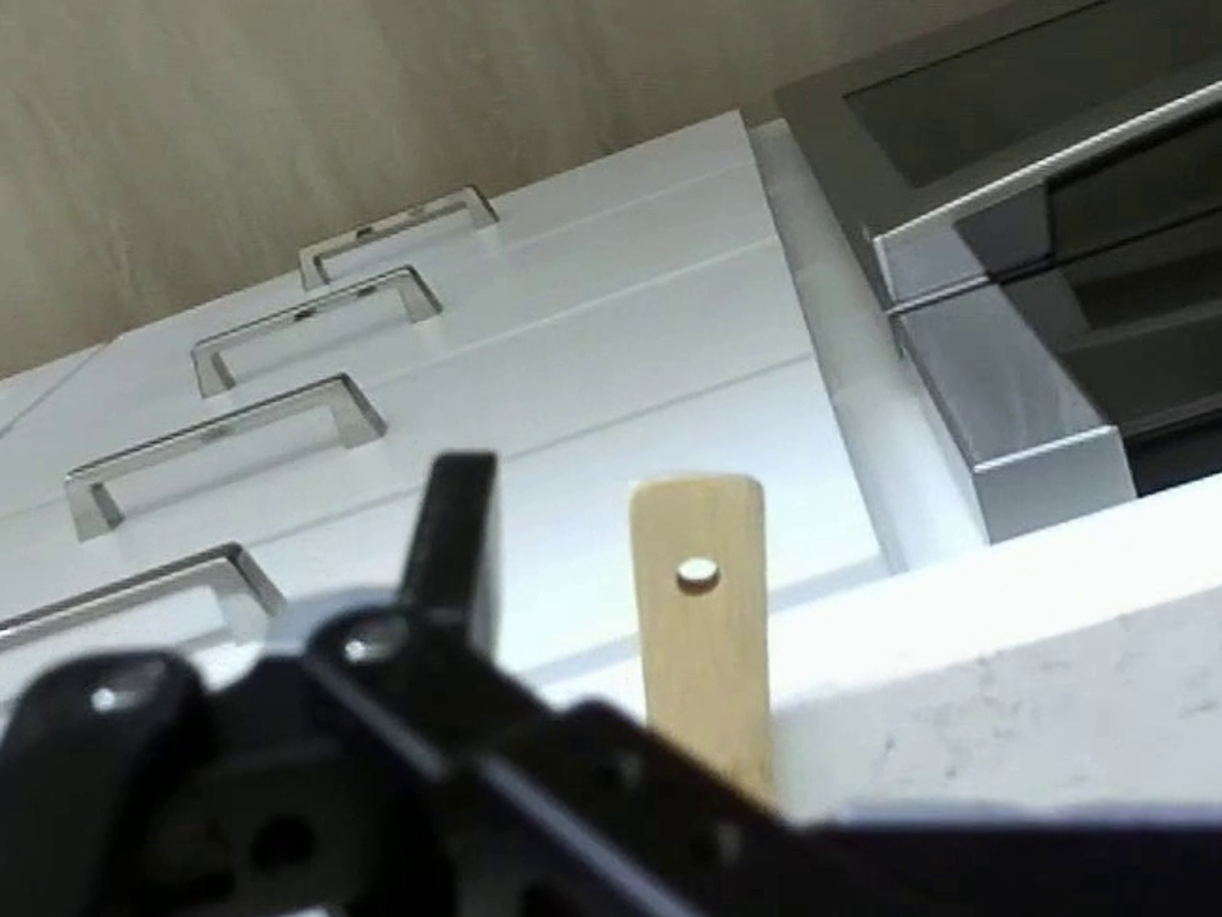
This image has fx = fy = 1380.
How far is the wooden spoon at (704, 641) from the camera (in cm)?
25.9
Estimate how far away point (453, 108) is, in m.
1.21
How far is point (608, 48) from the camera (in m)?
1.19
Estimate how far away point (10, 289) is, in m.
1.27
